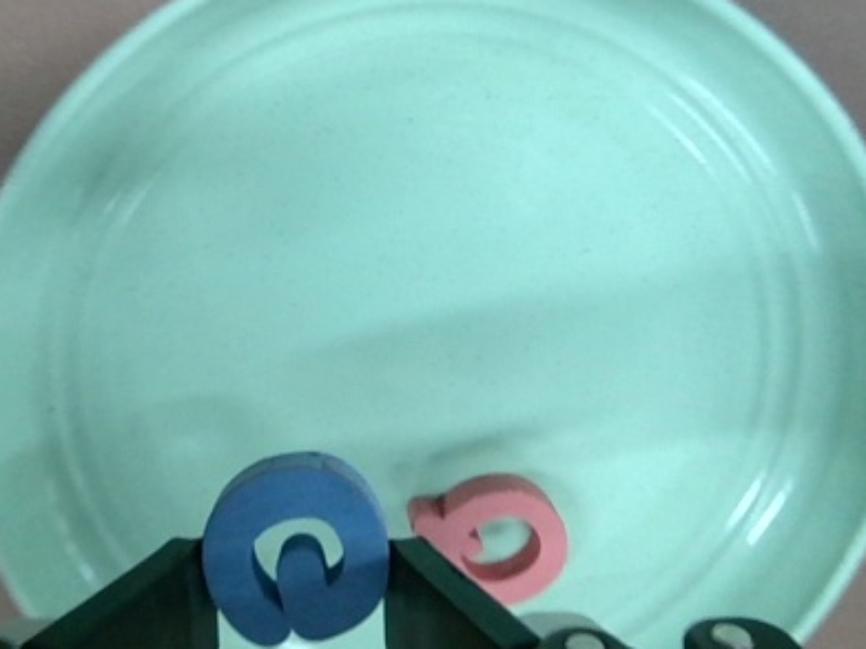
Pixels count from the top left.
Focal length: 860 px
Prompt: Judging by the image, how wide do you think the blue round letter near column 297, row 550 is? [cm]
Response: 3.2 cm.

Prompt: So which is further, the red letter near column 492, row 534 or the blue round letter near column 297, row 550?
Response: The red letter.

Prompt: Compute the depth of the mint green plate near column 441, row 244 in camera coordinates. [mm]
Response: 192 mm.

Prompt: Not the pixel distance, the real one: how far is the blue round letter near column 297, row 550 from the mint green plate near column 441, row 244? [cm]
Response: 7.5 cm.

